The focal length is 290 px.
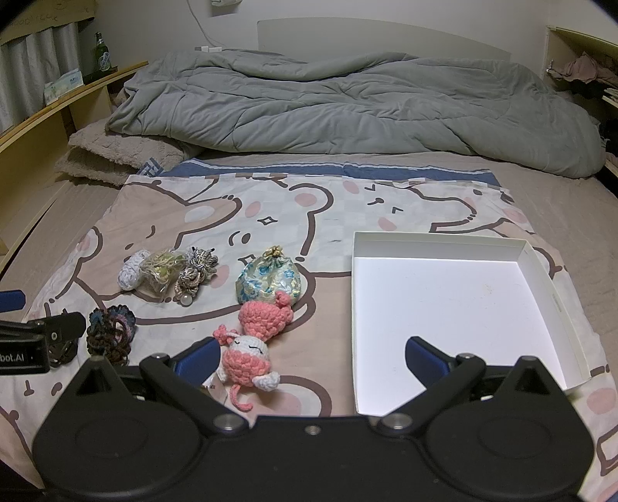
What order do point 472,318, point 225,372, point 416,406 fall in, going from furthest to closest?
point 472,318 > point 225,372 > point 416,406

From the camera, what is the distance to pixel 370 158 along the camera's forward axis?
0.732 m

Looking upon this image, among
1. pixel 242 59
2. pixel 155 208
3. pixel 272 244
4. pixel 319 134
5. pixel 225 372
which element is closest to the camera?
pixel 225 372

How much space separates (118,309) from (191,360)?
13.49 inches

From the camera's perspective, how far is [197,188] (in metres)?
0.615

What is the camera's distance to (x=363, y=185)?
60.3cm

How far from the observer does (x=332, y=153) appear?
763 mm

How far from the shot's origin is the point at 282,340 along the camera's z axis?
0.357m

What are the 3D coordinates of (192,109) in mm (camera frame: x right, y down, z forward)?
(-352, -453, 675)

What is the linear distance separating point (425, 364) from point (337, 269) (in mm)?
343

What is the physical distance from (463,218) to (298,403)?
46.7 centimetres

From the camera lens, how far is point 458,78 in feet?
2.696

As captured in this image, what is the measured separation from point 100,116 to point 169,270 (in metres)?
1.041

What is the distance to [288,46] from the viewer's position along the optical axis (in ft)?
3.175

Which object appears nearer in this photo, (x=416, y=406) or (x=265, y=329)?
(x=416, y=406)

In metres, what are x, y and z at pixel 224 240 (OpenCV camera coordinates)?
(-0.161, -0.048, 0.495)

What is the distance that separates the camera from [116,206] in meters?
0.556

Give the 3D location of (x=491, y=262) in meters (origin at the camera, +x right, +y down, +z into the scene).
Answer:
(0.310, -0.009, 0.438)

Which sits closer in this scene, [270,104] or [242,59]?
[270,104]

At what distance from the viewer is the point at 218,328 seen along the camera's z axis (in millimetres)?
352

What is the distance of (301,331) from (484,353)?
0.819 feet

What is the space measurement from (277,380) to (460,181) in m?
0.598
